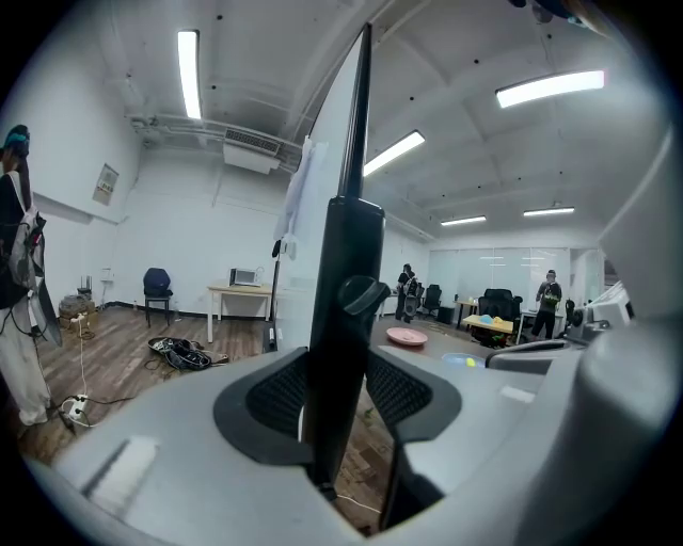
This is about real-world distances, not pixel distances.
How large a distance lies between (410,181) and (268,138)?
3.717m

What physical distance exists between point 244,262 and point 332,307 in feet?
11.020

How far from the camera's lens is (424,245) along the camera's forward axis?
6053 millimetres

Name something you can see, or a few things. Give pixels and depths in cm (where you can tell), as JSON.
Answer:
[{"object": "white panel", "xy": [320, 214]}, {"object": "post", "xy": [347, 289], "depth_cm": 7.9}]

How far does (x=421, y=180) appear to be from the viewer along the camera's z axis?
3.827m

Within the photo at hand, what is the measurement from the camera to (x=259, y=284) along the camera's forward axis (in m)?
2.568

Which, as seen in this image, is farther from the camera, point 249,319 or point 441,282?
point 441,282

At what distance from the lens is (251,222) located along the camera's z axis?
291.0cm

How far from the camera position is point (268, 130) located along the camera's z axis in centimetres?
233.9

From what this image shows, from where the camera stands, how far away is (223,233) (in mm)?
2644

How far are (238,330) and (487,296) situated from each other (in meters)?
4.546

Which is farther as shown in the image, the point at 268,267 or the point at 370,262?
the point at 268,267

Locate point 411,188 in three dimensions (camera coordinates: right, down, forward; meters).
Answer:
(2.177, -2.466, 4.273)

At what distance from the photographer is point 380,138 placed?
260.2 centimetres

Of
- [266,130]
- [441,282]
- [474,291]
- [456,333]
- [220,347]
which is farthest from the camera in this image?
[441,282]

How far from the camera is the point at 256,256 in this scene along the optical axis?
118.58 inches

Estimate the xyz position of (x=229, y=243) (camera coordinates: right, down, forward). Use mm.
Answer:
(-2080, -511, 2723)

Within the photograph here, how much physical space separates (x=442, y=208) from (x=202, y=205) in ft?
22.821
